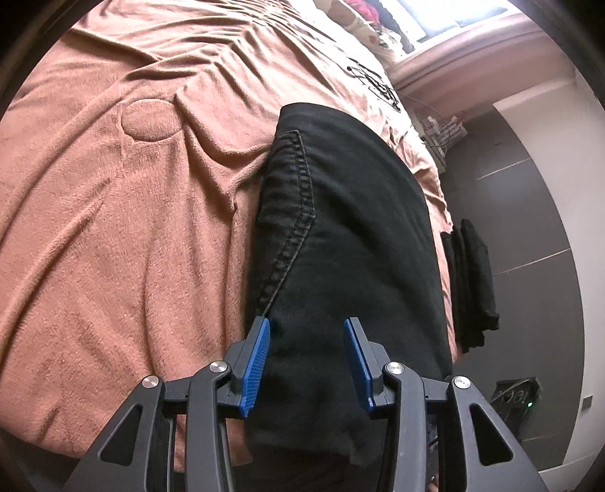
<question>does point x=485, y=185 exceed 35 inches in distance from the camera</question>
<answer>Yes</answer>
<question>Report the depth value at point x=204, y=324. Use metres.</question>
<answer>0.123 metres</answer>
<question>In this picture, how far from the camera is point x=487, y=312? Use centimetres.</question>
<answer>41.7 centimetres</answer>
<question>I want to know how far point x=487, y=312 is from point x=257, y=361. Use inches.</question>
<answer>22.4 inches</answer>
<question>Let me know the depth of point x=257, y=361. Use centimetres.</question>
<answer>8.7 centimetres</answer>
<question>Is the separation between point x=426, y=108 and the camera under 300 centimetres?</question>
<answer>Yes</answer>
